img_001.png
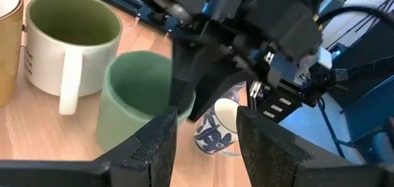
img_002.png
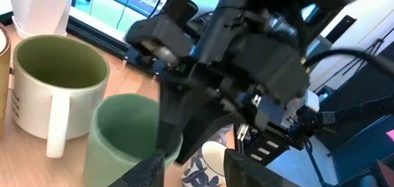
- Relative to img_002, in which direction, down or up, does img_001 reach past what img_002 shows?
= down
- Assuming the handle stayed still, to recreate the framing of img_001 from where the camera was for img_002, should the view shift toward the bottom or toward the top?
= toward the bottom
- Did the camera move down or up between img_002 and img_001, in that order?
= down
